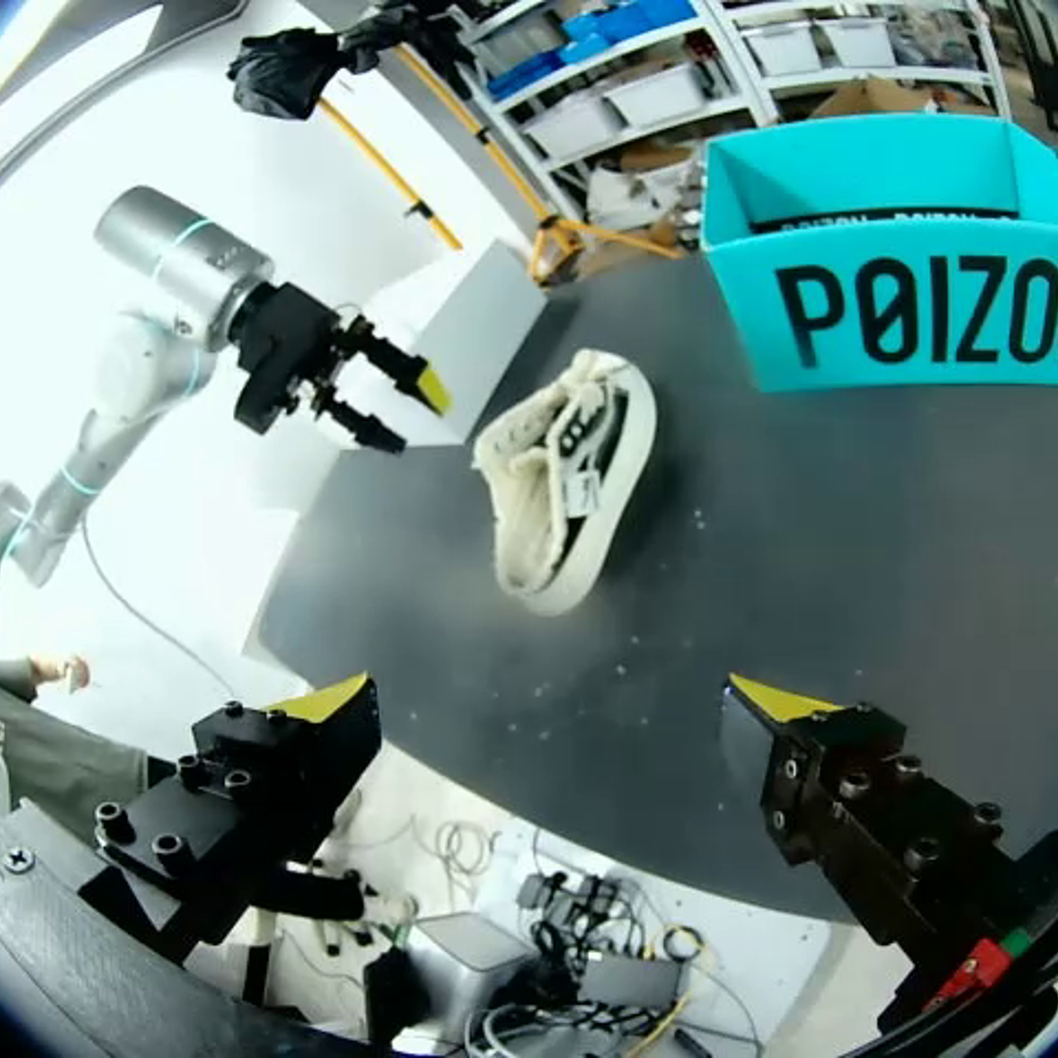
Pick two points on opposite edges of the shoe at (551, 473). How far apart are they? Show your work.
Real size ≈ 13.9 cm
Edges: (477, 442), (627, 506)
Apparent size = √((627 − 477)² + (506 − 442)²) = 163 px
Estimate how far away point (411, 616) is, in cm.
49.1
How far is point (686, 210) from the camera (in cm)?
146.4
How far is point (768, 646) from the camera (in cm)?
27.9
